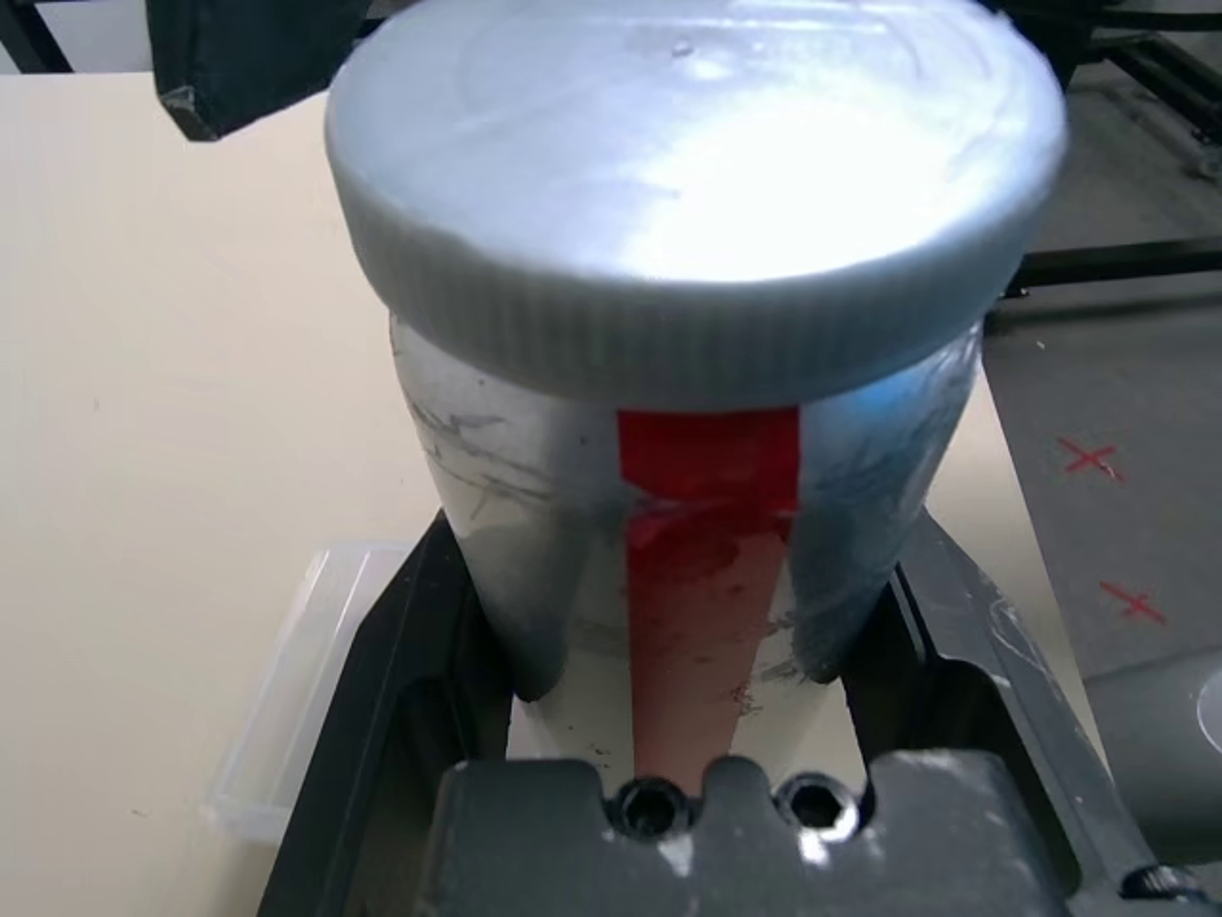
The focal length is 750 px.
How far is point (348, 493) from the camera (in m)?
0.320
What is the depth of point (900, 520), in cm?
7.4
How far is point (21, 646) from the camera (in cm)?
27.2
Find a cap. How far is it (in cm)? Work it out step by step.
Position in the image: (676, 205)
Opposite edges: (342, 205), (1039, 205)
Span in pixels = 1039 - 342 = 697 px
Physical span ~ 4.9 cm
Depth = focal length * physical span / span in pixels = 750 * 4.9 / 697 = 5.3 cm
